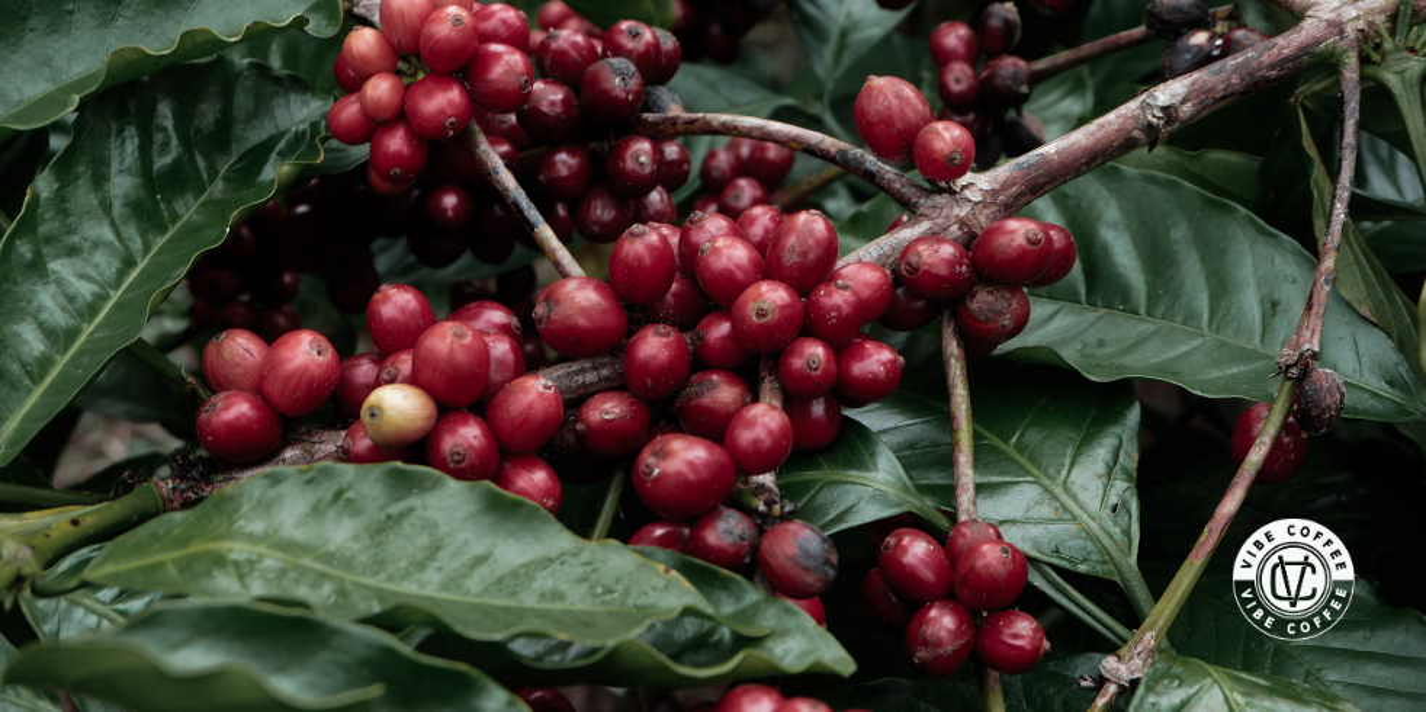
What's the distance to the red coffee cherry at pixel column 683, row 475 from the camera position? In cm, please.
18.0 cm
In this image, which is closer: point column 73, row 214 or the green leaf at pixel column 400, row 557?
the green leaf at pixel column 400, row 557
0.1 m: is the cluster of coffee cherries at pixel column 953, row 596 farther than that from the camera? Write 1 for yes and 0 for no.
1
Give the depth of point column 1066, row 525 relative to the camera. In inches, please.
8.8 in
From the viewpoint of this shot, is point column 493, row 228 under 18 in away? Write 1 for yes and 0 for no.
1
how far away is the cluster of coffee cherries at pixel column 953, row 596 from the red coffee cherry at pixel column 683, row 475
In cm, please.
5.1 cm
